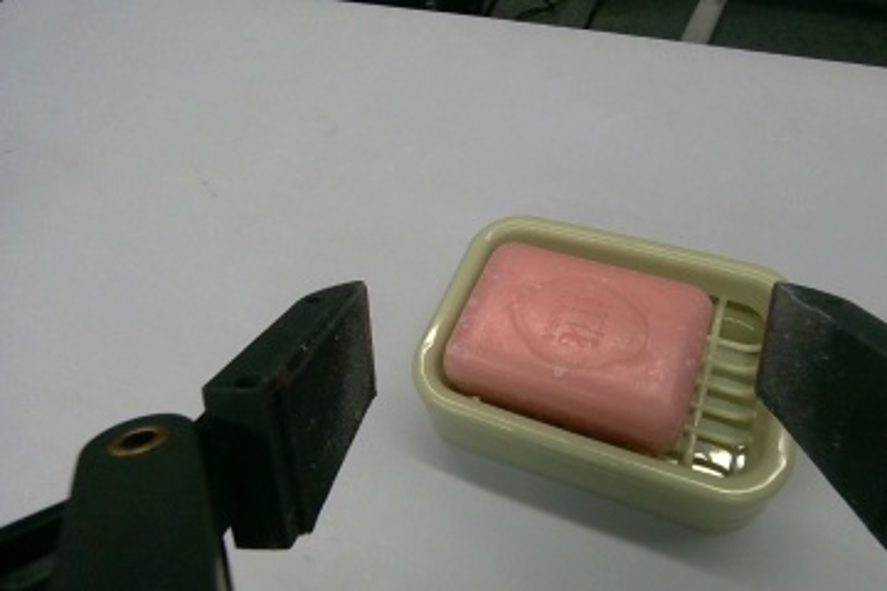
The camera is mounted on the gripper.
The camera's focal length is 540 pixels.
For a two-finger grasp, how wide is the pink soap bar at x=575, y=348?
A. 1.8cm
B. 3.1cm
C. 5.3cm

C.

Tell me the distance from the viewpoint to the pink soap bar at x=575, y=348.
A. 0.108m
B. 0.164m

B.

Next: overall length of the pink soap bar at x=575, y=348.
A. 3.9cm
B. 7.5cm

B.

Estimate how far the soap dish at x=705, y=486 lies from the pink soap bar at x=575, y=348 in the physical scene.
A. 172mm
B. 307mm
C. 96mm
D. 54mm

D.

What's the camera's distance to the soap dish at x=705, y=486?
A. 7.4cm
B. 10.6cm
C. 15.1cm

C.

